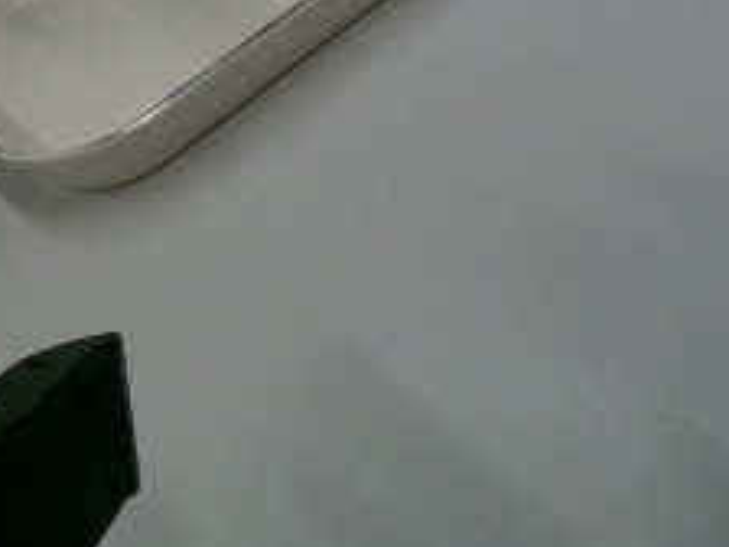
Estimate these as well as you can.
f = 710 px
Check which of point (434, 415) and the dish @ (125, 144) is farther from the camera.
The dish @ (125, 144)
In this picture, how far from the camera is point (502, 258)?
14.5 cm
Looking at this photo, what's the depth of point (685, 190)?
14.5 cm
